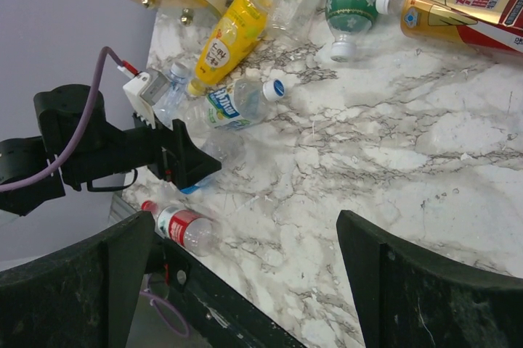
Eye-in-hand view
Which edge of the image, right or left, is the green label at 357,14 closer to than the gripper is?
right
To shrink the gap between the red label at 181,219 and the green label at 357,14, which way in the picture should the red label at 181,219 be slid, right or left?
right
Would the green label at 357,14 need a longer hook than the red label at 181,219 to pull it in to the camera?
no
For which would a laser rangefinder at the camera measure a shorter light flight time: the green label at 357,14 or the red label at 181,219?
the green label
Scanning this photo from bottom to top, which of the red label at 181,219 or the green label at 357,14 do you reach last?
the green label
